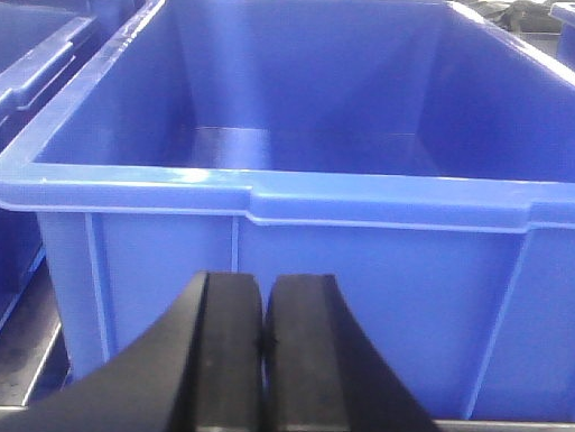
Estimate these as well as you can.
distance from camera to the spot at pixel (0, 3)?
0.514 m
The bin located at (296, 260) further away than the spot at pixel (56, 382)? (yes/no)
no
